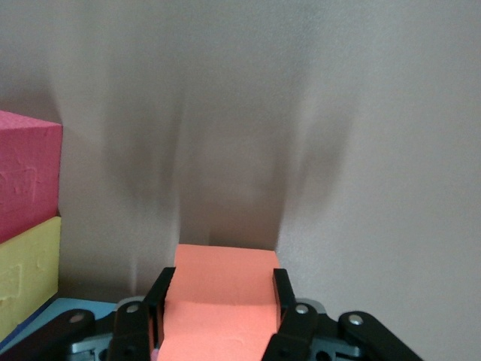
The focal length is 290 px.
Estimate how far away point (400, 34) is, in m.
0.156
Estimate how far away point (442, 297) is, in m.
0.191
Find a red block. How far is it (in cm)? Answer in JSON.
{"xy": [31, 142], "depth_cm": 15.7}
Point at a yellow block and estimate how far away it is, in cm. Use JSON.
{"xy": [28, 255], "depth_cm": 17.0}
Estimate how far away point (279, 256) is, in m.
0.191
